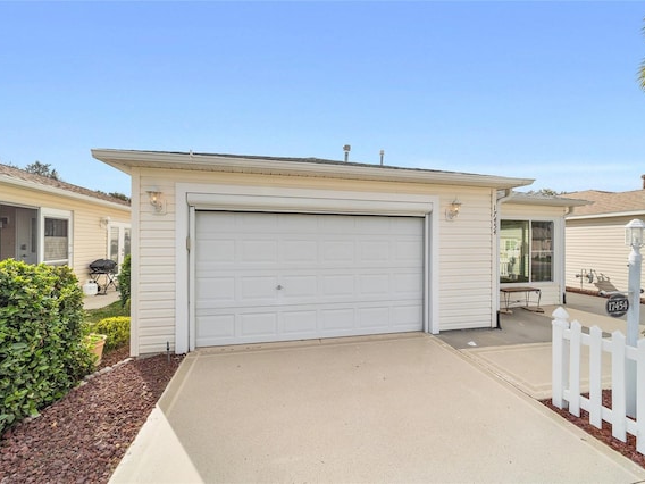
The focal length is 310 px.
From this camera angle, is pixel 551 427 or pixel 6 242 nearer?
pixel 551 427

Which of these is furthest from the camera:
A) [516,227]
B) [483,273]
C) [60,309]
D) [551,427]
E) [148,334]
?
[516,227]

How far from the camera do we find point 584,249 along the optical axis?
1057cm

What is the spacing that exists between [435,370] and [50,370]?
4.14 m

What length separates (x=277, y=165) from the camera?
4.51 meters

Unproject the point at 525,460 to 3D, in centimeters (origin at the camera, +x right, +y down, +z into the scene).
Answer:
(152, 163, 225)

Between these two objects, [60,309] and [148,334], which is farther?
[148,334]

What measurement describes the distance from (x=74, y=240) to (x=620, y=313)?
1228cm

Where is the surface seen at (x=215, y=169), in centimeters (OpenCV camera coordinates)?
(-157, -106, 461)

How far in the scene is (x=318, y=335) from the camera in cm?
521

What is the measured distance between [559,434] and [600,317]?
6.03 m

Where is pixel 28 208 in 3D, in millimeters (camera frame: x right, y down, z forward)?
(-7507, -863, 8228)

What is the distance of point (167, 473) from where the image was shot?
2.20m

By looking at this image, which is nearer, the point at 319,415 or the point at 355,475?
the point at 355,475

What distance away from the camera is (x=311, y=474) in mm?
2185

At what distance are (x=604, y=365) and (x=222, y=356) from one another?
5.26 m

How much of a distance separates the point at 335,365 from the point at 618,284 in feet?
35.0

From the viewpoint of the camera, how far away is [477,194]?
5.64 m

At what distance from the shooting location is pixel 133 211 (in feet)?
14.6

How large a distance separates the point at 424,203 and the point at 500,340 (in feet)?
8.72

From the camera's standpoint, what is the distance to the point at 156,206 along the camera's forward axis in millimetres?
4497

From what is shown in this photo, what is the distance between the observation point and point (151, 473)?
2.20 meters

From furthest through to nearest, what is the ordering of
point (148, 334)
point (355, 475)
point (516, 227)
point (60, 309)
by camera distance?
1. point (516, 227)
2. point (148, 334)
3. point (60, 309)
4. point (355, 475)
